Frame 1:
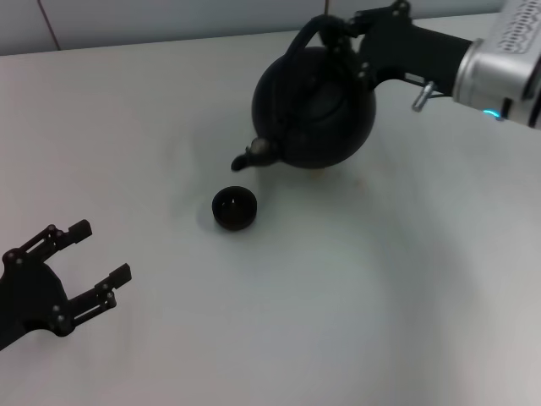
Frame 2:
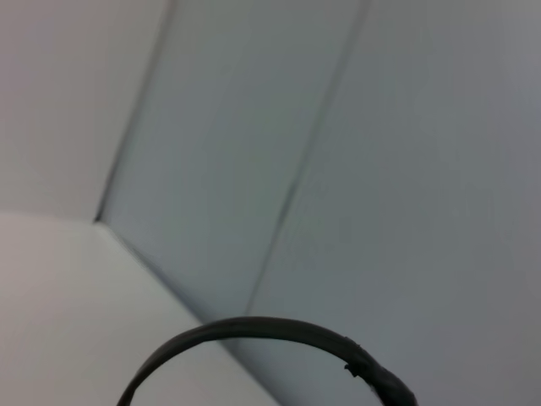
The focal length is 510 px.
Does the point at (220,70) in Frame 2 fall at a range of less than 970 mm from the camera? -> Yep
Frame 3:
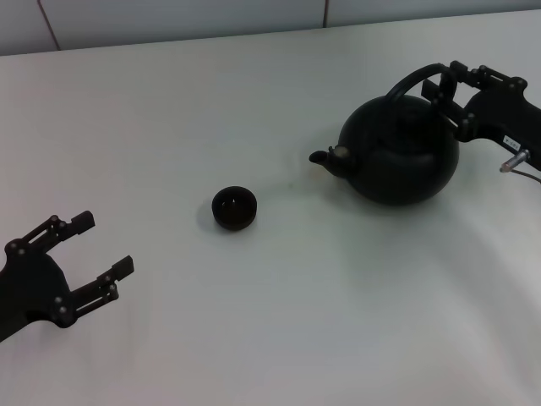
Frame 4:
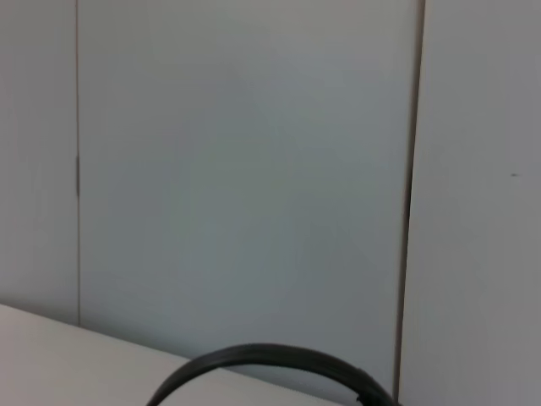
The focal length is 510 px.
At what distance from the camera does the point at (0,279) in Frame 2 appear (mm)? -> Approximately 573 mm
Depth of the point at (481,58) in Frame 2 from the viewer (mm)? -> Approximately 419 mm
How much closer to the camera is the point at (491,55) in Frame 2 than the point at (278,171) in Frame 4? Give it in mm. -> 76 mm
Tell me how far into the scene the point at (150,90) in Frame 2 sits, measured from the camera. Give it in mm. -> Approximately 796 mm
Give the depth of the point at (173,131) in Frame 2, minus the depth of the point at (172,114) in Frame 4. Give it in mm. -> 196 mm
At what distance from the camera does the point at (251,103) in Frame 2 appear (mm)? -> Approximately 622 mm
